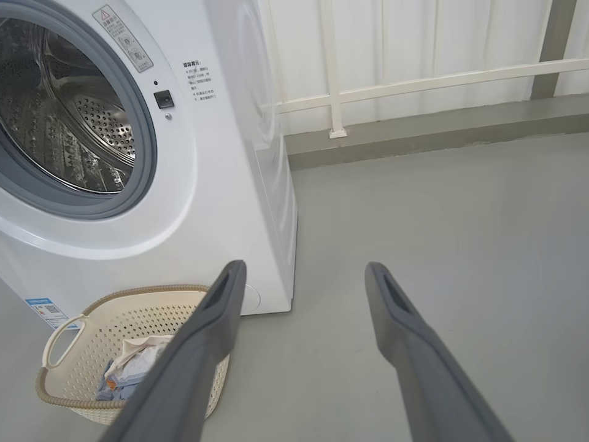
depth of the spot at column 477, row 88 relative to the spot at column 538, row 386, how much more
The spot at column 477, row 88 is 77.1 cm farther back.

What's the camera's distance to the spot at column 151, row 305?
Maybe 58.4 cm.

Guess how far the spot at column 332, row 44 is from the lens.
Close to 104.0 cm.

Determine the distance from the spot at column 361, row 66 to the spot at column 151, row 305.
Roughly 106.2 cm.

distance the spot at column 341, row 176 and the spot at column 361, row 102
Looks like 38.7 cm.

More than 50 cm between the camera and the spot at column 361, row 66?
Yes.

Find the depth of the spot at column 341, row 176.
Maybe 110.0 cm.

